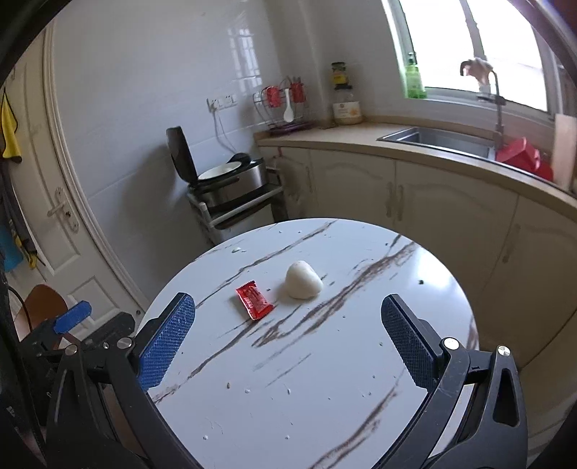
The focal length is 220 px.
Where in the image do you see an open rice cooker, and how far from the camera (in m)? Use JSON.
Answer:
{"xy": [224, 177], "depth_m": 0.985}

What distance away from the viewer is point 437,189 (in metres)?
0.588

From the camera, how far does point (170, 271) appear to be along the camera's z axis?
1284mm

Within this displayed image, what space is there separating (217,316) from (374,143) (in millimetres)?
764

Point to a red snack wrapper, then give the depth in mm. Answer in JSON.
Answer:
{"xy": [254, 301], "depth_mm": 360}

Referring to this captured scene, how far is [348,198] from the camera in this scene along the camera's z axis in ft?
3.095

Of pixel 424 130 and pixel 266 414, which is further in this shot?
pixel 424 130

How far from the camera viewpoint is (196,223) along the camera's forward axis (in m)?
1.290

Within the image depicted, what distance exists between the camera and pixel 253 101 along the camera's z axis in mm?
1240

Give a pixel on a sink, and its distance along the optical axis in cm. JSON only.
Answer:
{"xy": [439, 139], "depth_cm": 83.6}

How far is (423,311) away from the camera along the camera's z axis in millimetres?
271

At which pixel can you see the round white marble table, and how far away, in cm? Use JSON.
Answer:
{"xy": [324, 397], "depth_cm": 21.1}

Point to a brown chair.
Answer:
(43, 307)

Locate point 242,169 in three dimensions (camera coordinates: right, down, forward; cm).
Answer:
(-20.0, -30.3, 101.5)

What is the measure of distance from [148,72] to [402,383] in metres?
1.534

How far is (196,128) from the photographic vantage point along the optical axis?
111.0 centimetres

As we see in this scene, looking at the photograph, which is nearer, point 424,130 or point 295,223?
point 295,223

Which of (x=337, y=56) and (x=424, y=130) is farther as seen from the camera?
(x=337, y=56)

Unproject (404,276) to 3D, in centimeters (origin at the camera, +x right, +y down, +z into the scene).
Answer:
(20.6, 7.6, 33.9)

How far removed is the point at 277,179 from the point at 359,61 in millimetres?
934

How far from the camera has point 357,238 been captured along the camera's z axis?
45.5cm

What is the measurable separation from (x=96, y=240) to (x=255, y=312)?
1.182 meters
